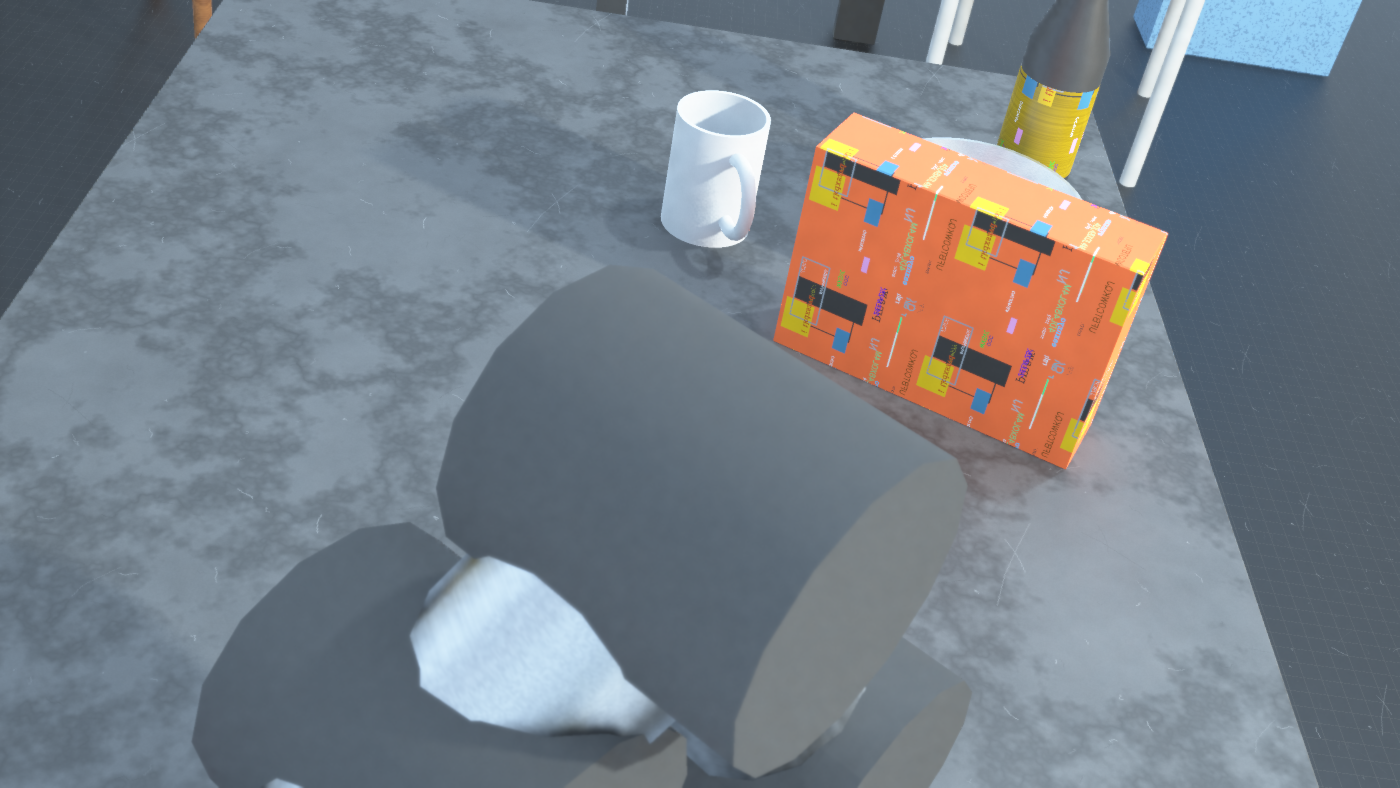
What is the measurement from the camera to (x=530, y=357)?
1.281 feet

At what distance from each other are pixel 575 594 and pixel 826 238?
1.930 ft

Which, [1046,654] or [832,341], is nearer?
[1046,654]

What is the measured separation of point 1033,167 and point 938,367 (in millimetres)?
239

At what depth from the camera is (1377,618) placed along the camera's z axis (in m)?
1.85

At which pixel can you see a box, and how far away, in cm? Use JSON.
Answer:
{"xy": [963, 286], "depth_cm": 91.0}

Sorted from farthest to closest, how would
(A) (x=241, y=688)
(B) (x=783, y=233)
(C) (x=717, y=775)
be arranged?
1. (B) (x=783, y=233)
2. (C) (x=717, y=775)
3. (A) (x=241, y=688)

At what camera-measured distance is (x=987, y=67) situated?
2.91m

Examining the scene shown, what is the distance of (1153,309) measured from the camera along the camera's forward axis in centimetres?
110.2

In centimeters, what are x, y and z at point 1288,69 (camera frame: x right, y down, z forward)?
(121.3, -66.9, 310.2)

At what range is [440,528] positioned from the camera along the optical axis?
0.82 meters

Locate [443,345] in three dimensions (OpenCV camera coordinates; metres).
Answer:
(-0.162, -0.031, 0.948)

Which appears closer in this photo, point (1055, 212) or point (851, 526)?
point (851, 526)

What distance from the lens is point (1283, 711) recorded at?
0.81 metres

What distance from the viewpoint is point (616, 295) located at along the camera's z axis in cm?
40.4

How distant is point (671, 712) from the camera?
38.2 cm

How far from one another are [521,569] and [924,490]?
4.22 inches

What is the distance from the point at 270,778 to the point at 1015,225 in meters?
0.58
